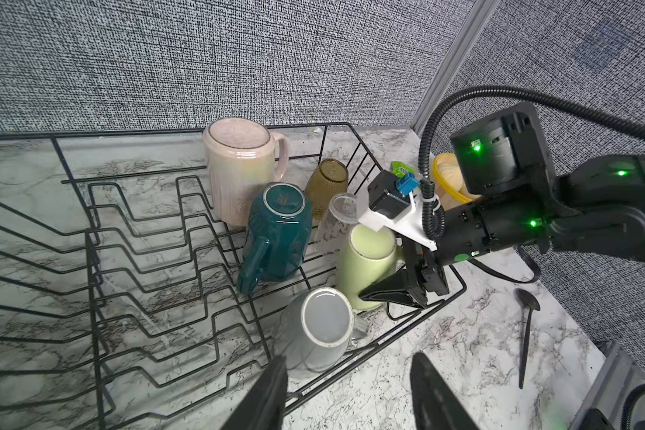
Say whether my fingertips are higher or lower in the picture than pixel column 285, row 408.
Higher
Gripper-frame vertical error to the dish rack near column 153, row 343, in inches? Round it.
6 inches down
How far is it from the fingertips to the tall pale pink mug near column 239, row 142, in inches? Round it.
Approx. 11 inches
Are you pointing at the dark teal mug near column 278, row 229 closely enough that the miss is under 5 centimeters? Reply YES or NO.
NO
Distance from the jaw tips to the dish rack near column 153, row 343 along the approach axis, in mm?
Approx. 127 millimeters
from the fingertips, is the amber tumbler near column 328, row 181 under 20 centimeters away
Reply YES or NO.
NO
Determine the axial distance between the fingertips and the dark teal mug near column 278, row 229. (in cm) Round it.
Approx. 17 centimeters
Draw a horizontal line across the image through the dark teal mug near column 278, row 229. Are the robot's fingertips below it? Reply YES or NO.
YES
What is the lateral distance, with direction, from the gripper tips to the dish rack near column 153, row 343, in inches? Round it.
8 inches to the left
